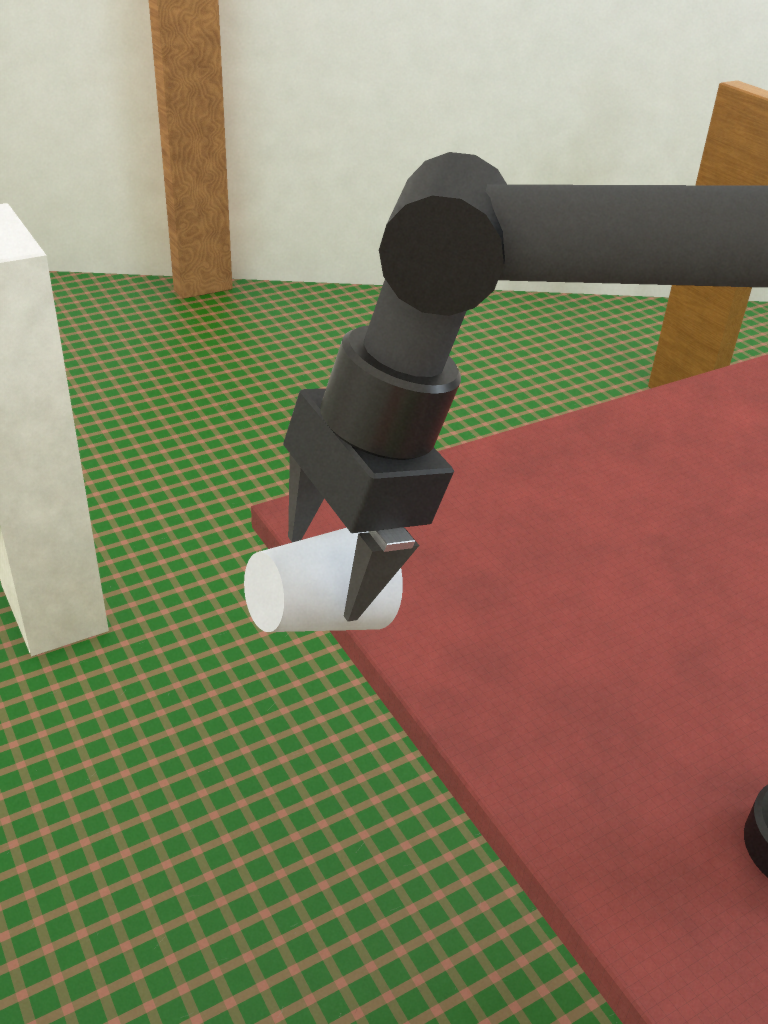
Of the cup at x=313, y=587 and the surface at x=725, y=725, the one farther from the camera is the surface at x=725, y=725.
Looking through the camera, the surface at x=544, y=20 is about 3.06 m away.
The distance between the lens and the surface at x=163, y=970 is 1.56 m.
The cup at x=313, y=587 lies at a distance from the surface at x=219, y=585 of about 1.72 m.
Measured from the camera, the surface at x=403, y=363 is 0.52 m away.
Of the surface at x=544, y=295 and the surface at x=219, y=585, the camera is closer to the surface at x=219, y=585.
